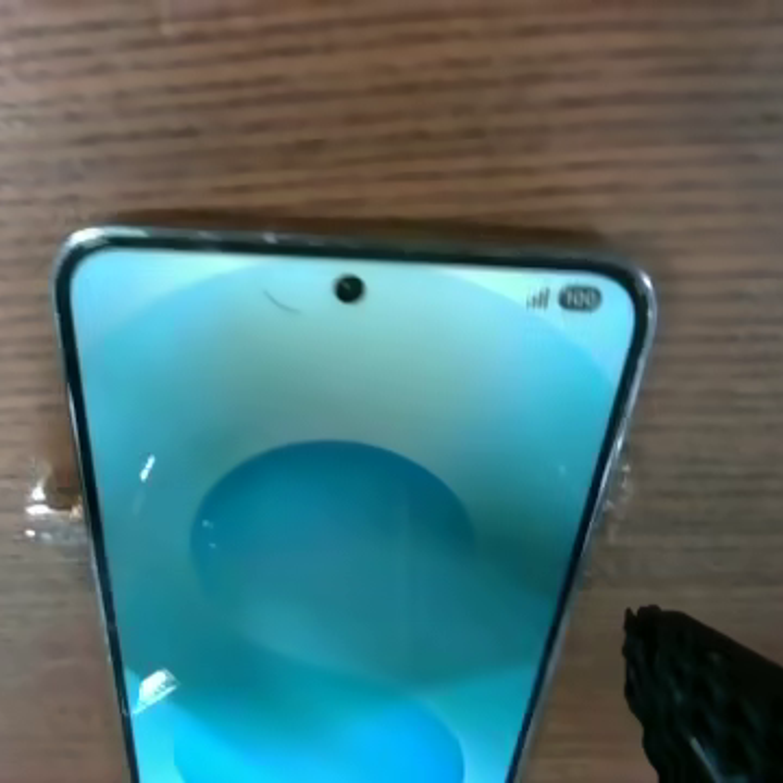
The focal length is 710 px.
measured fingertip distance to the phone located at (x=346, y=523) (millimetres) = 17
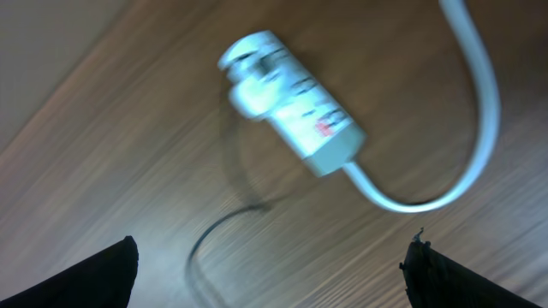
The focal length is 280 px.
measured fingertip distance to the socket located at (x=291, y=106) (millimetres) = 260
